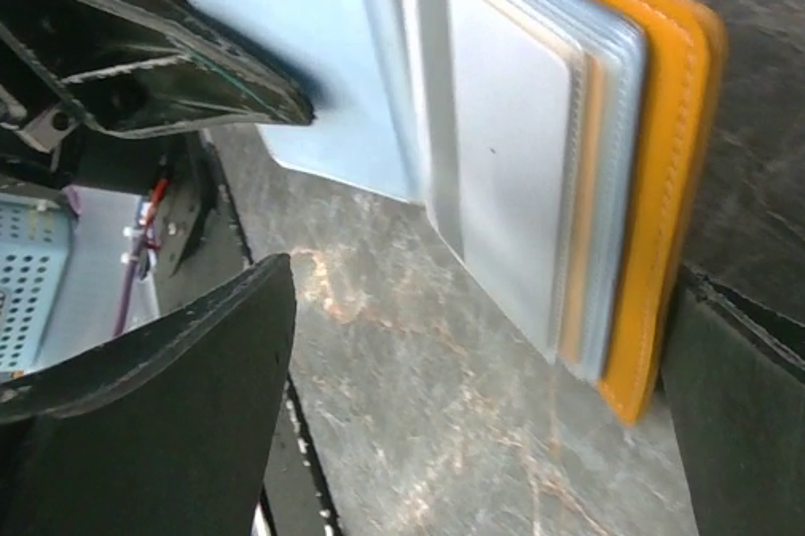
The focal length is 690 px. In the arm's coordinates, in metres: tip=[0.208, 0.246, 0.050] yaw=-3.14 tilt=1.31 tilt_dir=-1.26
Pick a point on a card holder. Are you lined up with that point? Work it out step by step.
Card holder: at (550, 67)
Spot straight below the gripper: (513, 272)
Gap right in the image ≈ 0.044 m
Gap up in the image ≈ 0.025 m
Image right, in the arm's axes = (cos(yaw), sin(yaw)) = (cos(-3.14), sin(-3.14)) = (-1.000, -0.002)
Image up, in the arm's axes = (-sin(yaw), cos(yaw)) = (0.002, -1.000)
Move = gap right × image right + gap up × image up = 0.044 × (-1.000, -0.002) + 0.025 × (0.002, -1.000) = (-0.044, -0.025) m
New position = tip + move = (0.208, 0.246) + (-0.044, -0.025) = (0.164, 0.221) m
Distance to move = √((-0.044)² + (-0.025)²) = 0.051 m
Lined up (within 0.02 m)? 0.051 ≥ 0.02, so no
